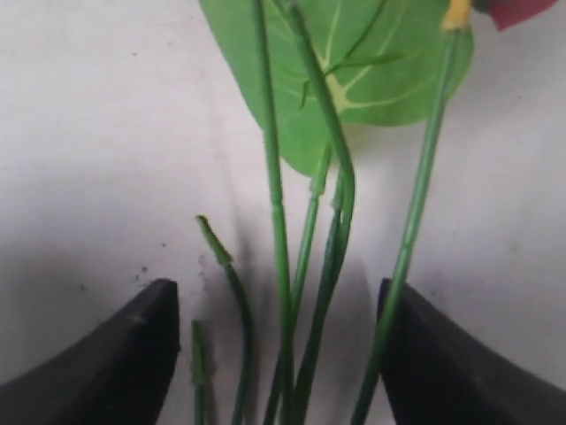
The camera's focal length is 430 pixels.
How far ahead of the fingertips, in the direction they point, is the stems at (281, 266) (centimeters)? Roughly 2.1 cm.
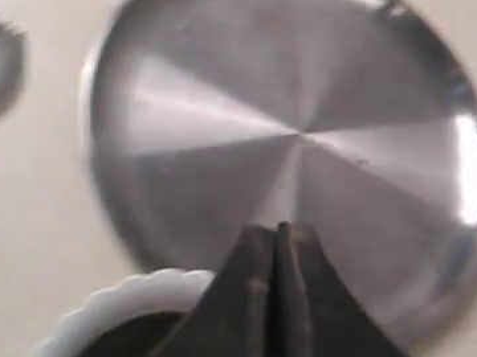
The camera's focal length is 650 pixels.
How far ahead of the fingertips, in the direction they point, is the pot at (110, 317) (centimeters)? Roughly 11.9 cm.
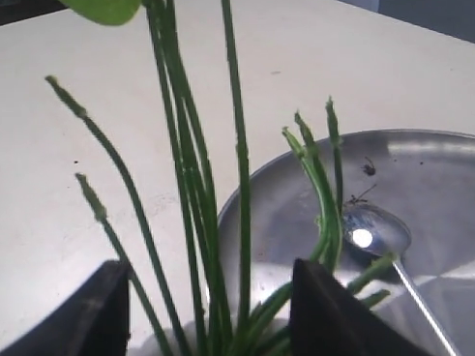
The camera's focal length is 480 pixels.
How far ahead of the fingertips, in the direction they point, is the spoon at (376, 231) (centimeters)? Roughly 16.3 cm.
